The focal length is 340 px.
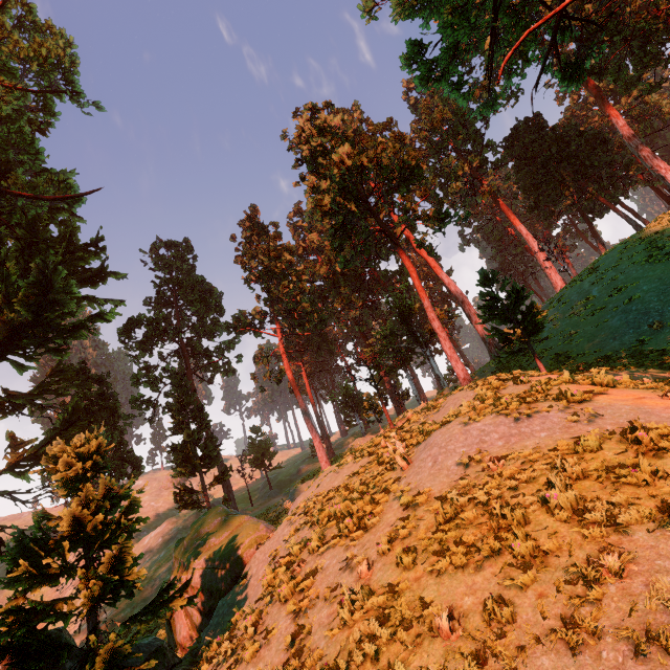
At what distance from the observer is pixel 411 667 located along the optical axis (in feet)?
14.4

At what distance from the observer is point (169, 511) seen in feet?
204

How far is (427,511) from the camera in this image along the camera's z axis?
23.5 ft

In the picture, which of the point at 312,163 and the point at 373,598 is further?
the point at 312,163

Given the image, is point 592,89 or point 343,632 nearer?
point 343,632

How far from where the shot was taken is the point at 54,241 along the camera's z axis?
27.1 m

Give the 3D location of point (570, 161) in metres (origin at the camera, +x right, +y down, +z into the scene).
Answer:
(27.60, -20.35, 39.34)

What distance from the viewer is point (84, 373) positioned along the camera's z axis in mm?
34094

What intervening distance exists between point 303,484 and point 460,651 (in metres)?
28.8

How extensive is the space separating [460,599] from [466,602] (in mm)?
112

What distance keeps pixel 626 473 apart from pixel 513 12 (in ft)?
44.1

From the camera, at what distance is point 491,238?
63000 millimetres

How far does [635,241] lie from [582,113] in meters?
47.3

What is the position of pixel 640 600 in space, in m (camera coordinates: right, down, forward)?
(3.40, 2.96, 3.73)

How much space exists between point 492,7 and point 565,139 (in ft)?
130

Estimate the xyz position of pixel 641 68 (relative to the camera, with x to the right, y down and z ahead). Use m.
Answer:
(35.56, -30.94, 38.91)

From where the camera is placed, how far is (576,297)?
22500 millimetres

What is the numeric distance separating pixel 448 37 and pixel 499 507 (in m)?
13.7

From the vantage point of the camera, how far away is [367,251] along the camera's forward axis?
24203 mm

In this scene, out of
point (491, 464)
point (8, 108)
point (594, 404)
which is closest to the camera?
point (491, 464)

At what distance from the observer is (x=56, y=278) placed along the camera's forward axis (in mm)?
22500

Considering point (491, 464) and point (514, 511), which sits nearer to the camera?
point (514, 511)

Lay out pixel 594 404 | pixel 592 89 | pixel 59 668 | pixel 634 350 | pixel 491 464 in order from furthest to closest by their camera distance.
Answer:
pixel 592 89, pixel 634 350, pixel 59 668, pixel 594 404, pixel 491 464
